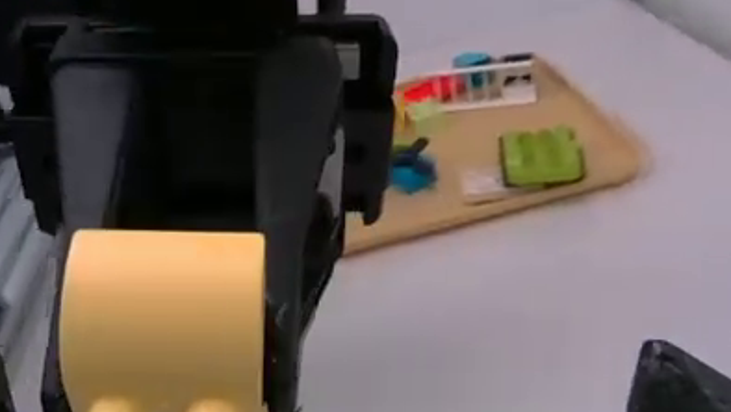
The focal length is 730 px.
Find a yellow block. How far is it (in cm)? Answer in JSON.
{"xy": [162, 333], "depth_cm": 11.3}
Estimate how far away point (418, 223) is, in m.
0.581
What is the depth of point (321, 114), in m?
0.163
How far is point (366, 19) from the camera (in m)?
0.194
